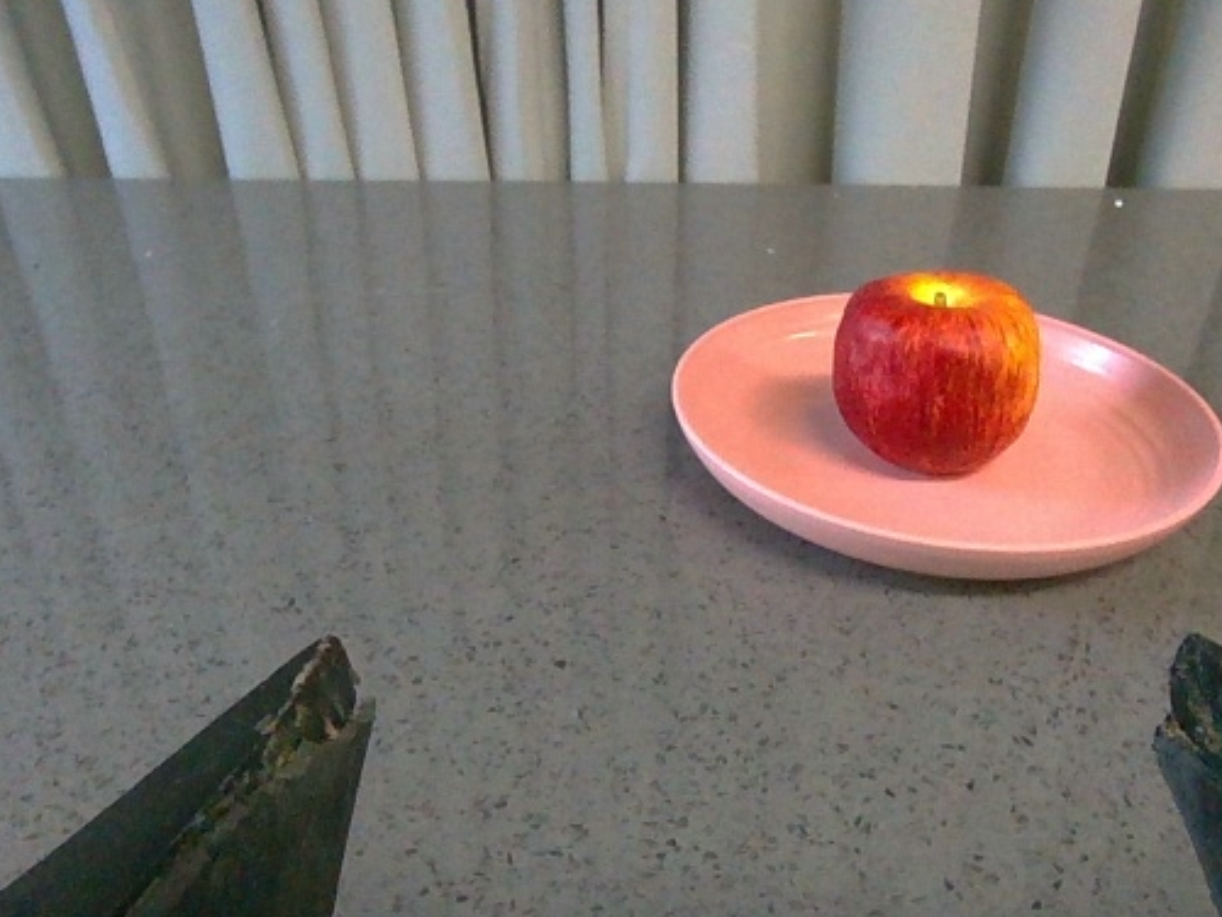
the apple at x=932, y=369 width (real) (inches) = 2.7
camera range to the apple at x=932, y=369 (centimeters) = 31.3
